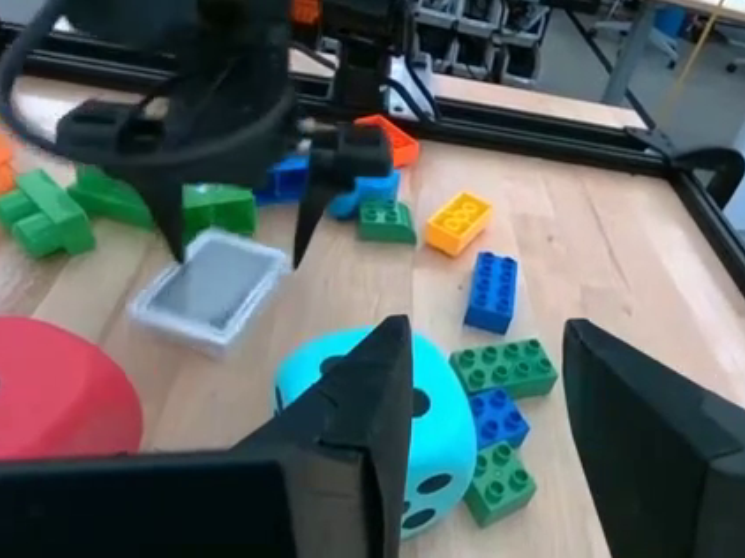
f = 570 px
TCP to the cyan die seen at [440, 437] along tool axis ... 10.2 centimeters
